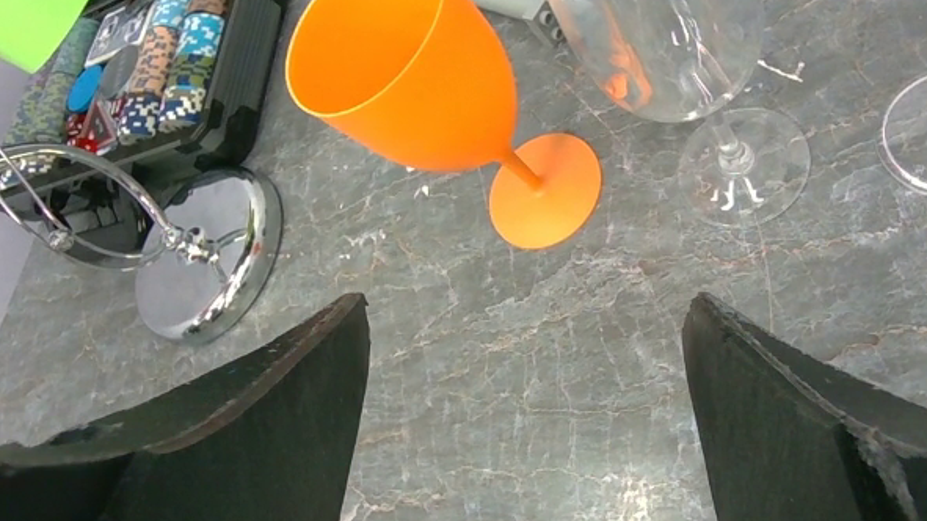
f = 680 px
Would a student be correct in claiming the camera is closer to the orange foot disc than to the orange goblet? No
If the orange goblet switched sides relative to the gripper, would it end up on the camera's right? Yes
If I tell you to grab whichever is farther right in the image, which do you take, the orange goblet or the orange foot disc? The orange foot disc
